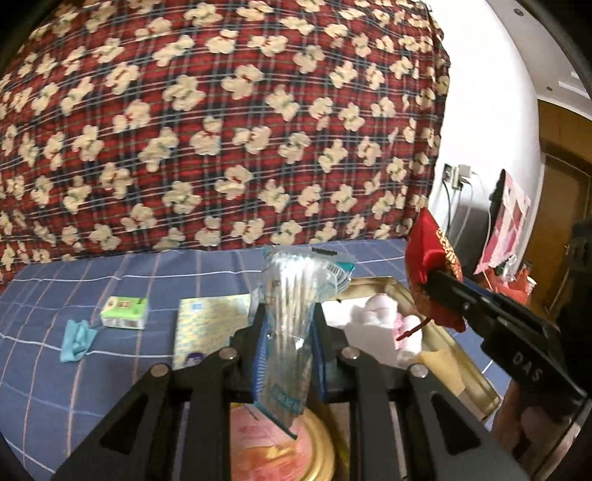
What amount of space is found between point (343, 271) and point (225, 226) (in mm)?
386

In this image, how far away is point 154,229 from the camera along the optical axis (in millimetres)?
407

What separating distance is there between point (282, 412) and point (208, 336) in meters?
0.137

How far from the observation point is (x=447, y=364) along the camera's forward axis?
180 millimetres

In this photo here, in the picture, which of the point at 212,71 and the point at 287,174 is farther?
the point at 287,174

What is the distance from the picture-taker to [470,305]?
3.99 inches

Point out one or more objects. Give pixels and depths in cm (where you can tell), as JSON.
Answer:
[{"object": "cotton-swab packet", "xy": [292, 296], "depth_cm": 12.0}, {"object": "bed", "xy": [111, 370]}]

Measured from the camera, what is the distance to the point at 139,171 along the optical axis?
333 mm

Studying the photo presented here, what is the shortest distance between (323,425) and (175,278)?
0.340m

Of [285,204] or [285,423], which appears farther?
[285,204]

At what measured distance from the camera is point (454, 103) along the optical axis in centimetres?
53.5

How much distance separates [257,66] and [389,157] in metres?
0.411

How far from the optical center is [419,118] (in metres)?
0.514

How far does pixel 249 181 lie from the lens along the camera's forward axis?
1.452 ft

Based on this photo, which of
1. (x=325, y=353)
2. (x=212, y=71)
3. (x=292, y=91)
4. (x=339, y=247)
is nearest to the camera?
(x=325, y=353)

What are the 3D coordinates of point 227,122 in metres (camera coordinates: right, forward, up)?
(-0.116, 0.361, 0.244)

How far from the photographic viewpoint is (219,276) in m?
0.397

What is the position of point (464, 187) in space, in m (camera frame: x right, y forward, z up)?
(0.724, 0.698, 0.273)
